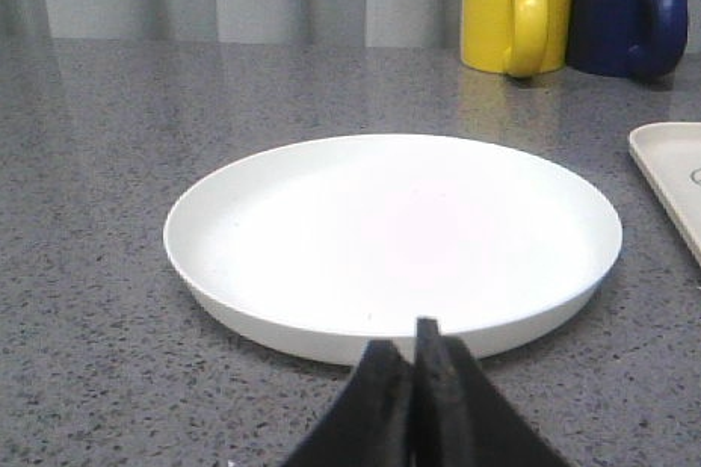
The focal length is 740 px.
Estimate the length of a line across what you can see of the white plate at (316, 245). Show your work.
Real size ≈ 17.4 cm
Edges: (171, 259), (622, 234)
Apparent size = √((622 - 171)² + (259 - 234)²) = 452 px
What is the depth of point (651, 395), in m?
0.233
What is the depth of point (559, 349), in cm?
25.5
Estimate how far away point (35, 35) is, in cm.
69.9
